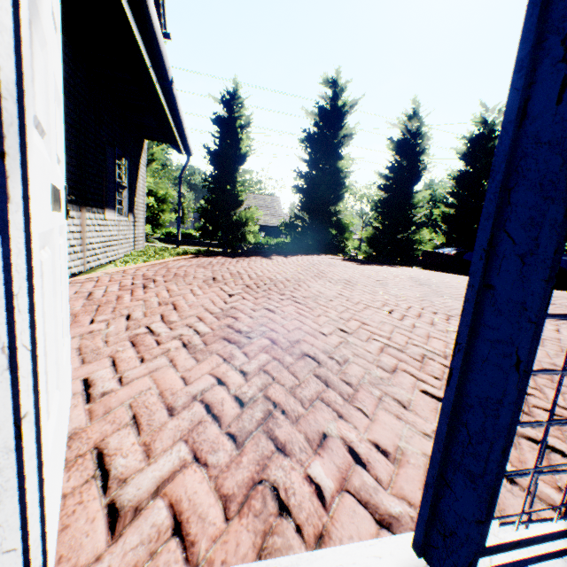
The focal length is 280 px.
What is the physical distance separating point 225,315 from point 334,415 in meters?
2.06

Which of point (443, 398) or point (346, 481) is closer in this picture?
point (443, 398)

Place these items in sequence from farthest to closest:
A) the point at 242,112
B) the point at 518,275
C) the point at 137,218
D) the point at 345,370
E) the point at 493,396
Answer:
1. the point at 242,112
2. the point at 137,218
3. the point at 345,370
4. the point at 493,396
5. the point at 518,275

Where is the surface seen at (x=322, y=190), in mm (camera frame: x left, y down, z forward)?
(-2249, -5281, 16172)

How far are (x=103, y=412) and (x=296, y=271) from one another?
591 centimetres

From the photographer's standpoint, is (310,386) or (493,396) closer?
(493,396)

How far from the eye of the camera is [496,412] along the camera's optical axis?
2.47 ft

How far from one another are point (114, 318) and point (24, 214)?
2.90 meters

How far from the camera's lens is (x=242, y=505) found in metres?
1.18

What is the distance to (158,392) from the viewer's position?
73.8 inches

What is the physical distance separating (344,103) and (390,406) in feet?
57.6

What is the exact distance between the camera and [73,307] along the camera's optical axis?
10.9 feet

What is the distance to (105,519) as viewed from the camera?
42.4 inches

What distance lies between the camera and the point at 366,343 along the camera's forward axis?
10.1ft

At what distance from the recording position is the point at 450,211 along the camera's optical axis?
21.1 metres

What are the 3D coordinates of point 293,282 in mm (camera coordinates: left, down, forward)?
(-216, -28, 6004)

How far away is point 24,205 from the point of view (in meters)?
0.57

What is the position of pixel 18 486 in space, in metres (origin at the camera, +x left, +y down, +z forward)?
(0.56, 0.43, 0.60)

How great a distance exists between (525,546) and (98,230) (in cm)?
684

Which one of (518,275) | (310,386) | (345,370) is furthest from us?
(345,370)

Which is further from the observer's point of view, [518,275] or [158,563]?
[158,563]

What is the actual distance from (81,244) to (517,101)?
5963 millimetres

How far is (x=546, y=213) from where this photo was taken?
2.18ft
